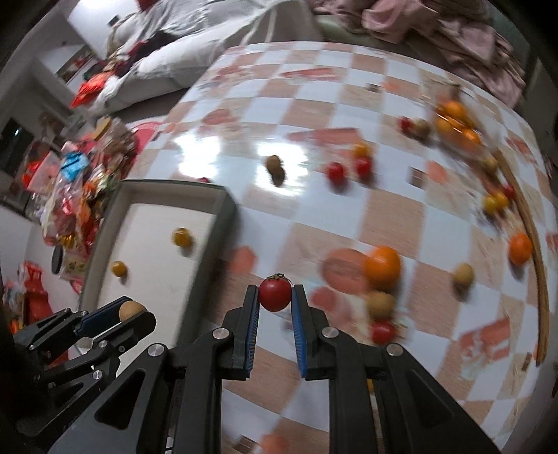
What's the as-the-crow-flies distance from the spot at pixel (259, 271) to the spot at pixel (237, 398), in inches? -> 5.4 inches
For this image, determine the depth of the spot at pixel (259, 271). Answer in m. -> 0.208 meters
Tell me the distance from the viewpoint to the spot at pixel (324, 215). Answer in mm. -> 209 millimeters
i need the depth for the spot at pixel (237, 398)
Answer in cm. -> 17.2 centimeters
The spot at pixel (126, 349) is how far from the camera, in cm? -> 10.3 centimeters
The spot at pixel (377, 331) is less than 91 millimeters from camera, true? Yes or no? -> no
